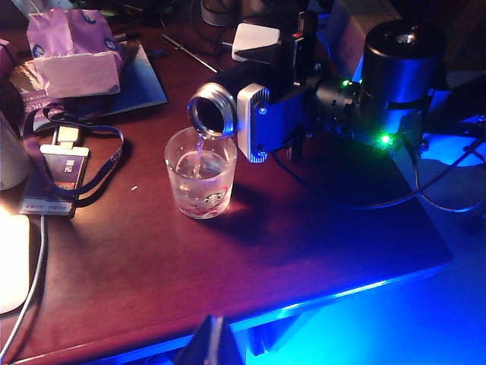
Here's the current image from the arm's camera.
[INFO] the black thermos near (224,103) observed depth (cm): 31.7
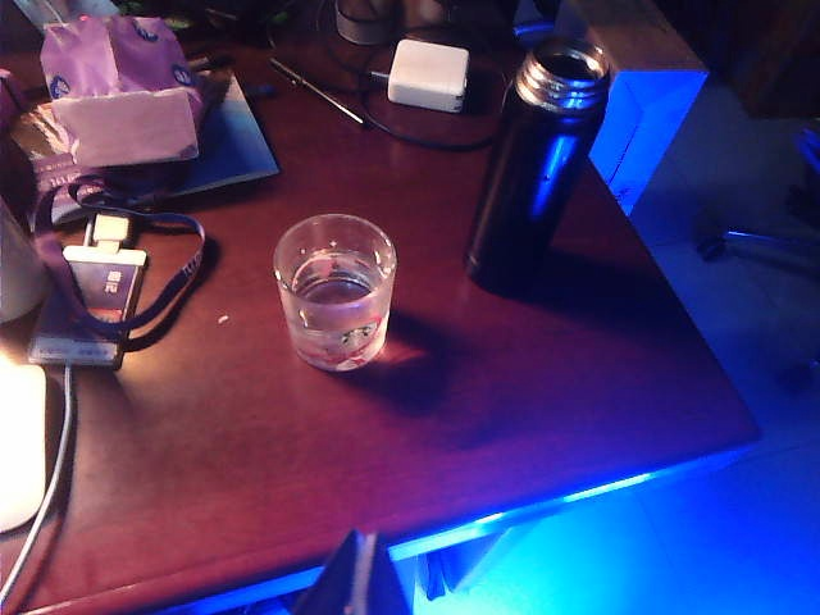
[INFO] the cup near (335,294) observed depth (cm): 43.1
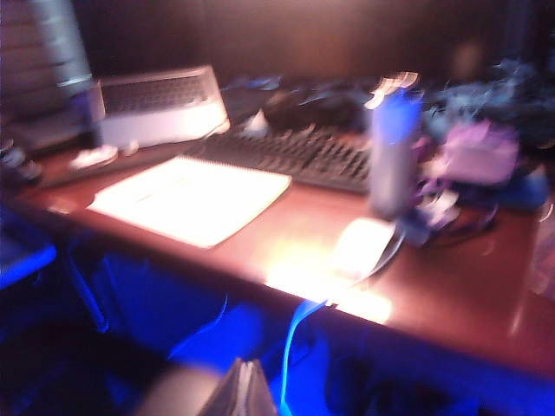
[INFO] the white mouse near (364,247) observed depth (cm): 51.2
